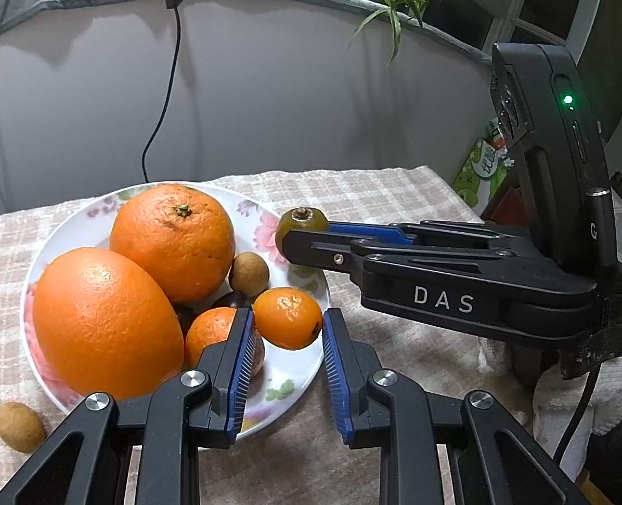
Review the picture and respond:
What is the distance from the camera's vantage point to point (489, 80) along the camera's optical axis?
55.6cm

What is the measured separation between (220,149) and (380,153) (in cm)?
31.2

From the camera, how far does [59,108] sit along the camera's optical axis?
0.262 m

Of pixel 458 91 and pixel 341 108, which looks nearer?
pixel 341 108

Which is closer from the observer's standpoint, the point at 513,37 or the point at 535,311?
the point at 535,311

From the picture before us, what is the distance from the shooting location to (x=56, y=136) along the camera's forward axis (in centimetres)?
28.3

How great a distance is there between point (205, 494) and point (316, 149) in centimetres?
49.1

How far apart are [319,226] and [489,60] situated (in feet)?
2.053

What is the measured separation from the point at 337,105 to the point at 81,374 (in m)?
0.479

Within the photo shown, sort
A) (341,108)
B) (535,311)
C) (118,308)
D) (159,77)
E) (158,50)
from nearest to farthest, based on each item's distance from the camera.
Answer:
1. (535,311)
2. (118,308)
3. (158,50)
4. (159,77)
5. (341,108)

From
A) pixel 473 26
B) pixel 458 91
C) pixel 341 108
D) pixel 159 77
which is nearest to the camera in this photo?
pixel 159 77

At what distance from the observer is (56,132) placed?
0.279 metres

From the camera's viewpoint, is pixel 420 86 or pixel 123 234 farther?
pixel 420 86

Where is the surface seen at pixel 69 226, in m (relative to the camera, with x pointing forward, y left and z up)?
(0.163, 0.155, 0.015)

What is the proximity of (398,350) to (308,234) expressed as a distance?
10.9 cm

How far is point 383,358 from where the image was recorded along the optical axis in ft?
0.657

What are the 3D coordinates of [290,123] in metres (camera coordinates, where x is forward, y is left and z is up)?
(0.449, 0.028, 0.191)

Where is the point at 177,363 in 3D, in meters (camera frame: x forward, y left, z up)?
(0.122, 0.056, -0.048)

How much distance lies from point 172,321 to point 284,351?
64mm

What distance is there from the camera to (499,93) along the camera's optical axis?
0.121 meters

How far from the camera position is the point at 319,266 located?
15.9 cm

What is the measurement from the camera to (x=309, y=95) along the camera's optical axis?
1.393 ft

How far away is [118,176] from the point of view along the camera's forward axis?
1.218 ft
